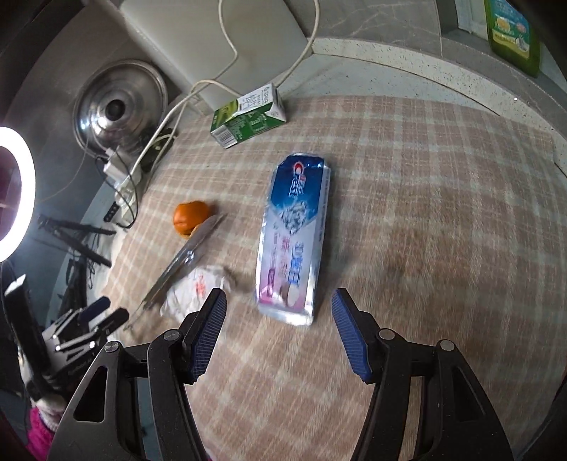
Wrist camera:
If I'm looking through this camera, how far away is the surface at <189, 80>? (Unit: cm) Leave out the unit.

31

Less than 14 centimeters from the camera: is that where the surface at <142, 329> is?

no

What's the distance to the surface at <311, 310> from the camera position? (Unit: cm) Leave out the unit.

15

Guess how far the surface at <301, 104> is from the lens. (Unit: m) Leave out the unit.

0.27

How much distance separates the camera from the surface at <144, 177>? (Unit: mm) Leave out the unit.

403

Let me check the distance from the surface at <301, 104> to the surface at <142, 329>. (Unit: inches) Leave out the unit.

15

